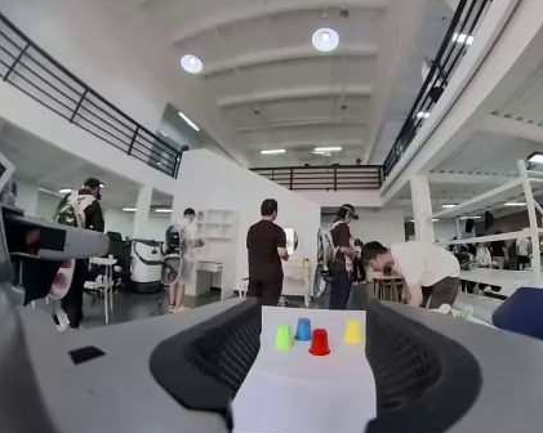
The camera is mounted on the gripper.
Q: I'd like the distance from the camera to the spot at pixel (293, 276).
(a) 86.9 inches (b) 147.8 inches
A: b
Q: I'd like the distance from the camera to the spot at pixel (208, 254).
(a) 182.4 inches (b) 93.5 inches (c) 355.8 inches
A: a
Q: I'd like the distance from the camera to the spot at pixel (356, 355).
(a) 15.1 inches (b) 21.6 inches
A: b
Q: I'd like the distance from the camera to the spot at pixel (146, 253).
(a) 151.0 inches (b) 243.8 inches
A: a
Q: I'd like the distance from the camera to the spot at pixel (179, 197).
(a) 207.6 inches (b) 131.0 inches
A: a
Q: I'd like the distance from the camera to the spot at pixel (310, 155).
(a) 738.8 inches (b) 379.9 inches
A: b
